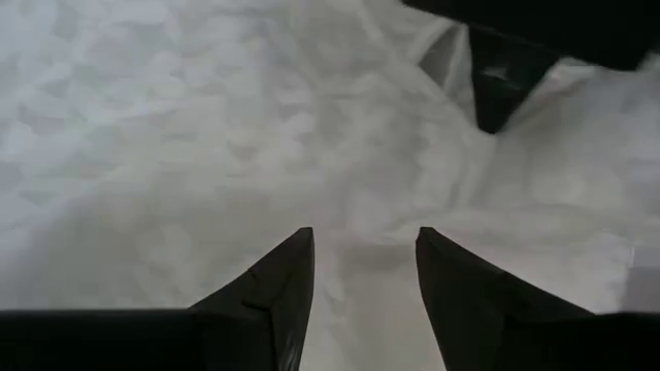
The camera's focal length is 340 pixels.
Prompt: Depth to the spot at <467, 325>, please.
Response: 7.8 cm

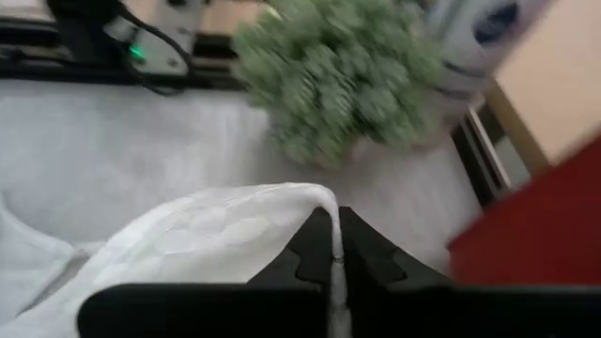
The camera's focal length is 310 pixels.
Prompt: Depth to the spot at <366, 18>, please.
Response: 19.3 cm

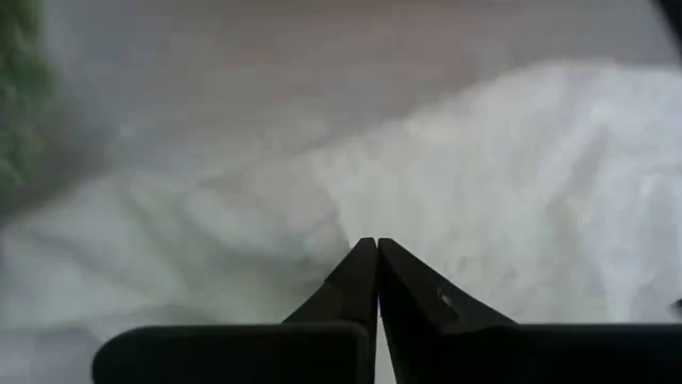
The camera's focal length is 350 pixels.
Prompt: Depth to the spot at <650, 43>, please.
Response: 44.1 cm

